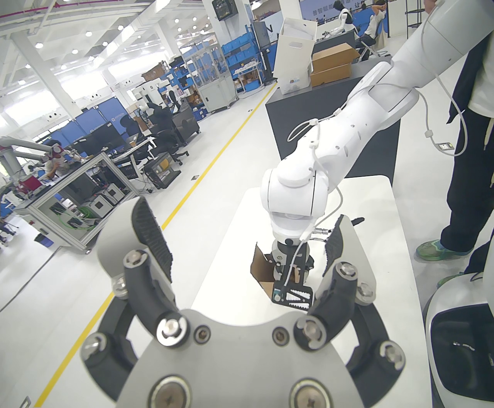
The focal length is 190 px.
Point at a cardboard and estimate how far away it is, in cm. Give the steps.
Position in the image: (342, 54)
Edges: (312, 64), (355, 50)
Apparent size = √((355 − 312)² + (64 − 50)²) = 45 px
True size ≈ 22.1 cm
Distance from the camera = focal length × true size / apparent size = 190 × 22.1 / 45 = 93.3 cm
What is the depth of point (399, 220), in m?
0.530
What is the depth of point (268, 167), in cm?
230.2
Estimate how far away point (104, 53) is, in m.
6.033
